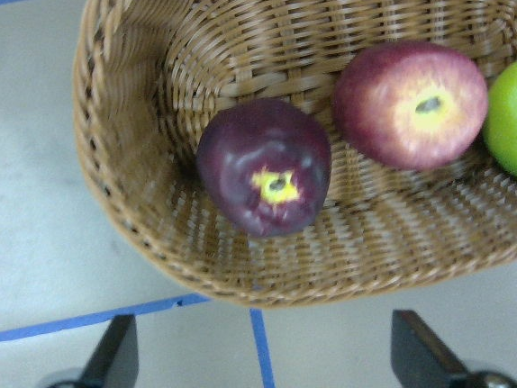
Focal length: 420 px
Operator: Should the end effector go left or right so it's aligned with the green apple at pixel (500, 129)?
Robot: right
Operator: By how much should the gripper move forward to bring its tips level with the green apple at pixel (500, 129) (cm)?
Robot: 10.1
